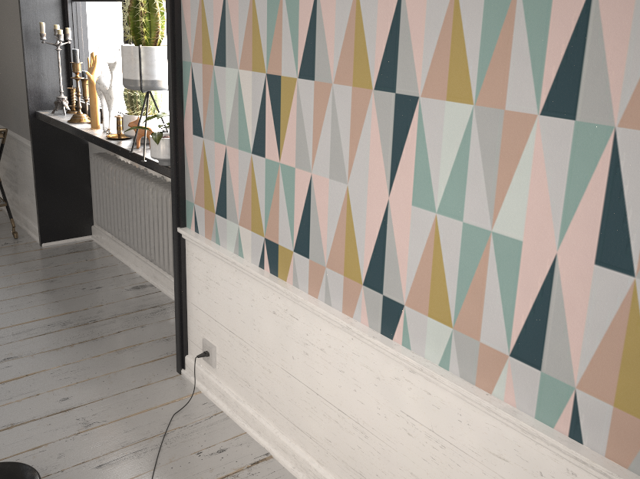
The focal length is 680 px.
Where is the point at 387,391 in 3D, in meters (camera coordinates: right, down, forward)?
(0.17, 0.38, 1.72)

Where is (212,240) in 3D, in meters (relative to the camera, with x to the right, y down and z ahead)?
(-0.37, 0.00, 2.34)

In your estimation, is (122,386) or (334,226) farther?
(122,386)

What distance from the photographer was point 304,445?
2.08 metres

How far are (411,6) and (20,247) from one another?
127 inches

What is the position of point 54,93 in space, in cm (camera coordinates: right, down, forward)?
(-150, -82, 378)

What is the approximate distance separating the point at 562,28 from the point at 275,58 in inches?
35.2

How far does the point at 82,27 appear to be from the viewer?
3775 millimetres

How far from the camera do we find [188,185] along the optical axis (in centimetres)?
241

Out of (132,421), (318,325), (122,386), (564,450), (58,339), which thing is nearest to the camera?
(564,450)

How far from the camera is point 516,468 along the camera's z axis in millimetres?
1429

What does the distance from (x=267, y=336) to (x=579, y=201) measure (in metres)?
1.18

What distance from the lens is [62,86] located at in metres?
3.80

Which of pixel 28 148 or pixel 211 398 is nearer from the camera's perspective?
pixel 211 398

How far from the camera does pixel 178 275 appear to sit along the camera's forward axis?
99.8 inches

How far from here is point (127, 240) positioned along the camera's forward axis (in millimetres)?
3455

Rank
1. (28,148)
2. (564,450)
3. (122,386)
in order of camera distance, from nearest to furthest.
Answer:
(564,450), (122,386), (28,148)

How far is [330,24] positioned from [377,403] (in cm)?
97

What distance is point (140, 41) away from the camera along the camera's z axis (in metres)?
2.52

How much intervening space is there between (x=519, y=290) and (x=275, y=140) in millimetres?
869

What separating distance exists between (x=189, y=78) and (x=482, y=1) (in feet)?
4.07

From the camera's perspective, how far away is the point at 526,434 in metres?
1.38

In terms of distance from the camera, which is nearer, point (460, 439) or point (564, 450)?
point (564, 450)
